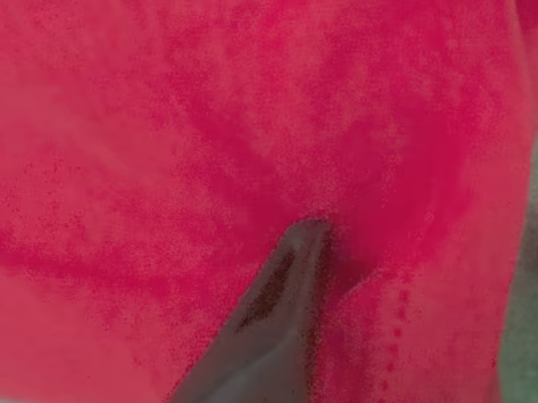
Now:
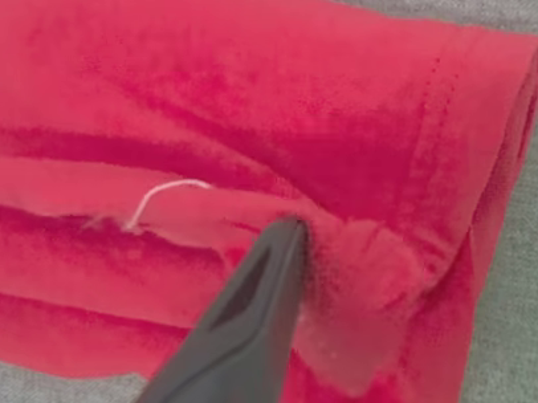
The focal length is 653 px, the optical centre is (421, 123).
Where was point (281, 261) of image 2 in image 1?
on the gripper
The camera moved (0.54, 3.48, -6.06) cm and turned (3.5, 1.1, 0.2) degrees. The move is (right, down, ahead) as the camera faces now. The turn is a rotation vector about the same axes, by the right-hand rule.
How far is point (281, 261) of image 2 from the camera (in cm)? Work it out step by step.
In image 1: it moves with the camera, so can't triangulate
Depth by eye ≈ 9.4 cm
